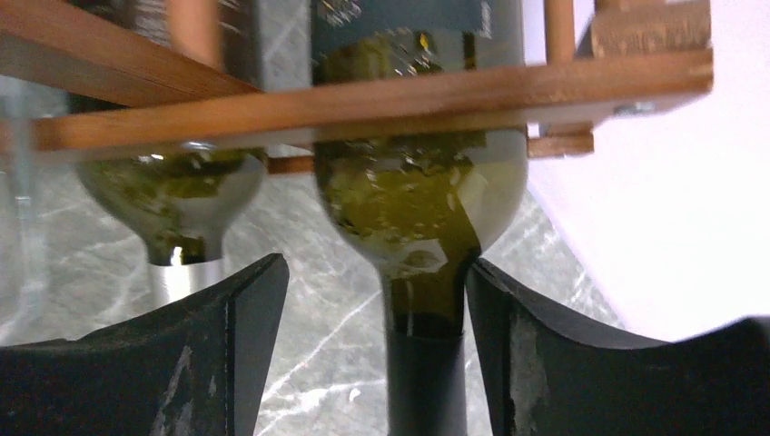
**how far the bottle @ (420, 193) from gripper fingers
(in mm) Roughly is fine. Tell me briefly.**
Approximately 42 millimeters.

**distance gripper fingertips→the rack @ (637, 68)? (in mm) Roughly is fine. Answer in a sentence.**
It's 103 millimeters.

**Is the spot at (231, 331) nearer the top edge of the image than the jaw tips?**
No.

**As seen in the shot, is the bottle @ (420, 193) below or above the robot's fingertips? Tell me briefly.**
The bottle @ (420, 193) appears above the robot's fingertips in the shot.

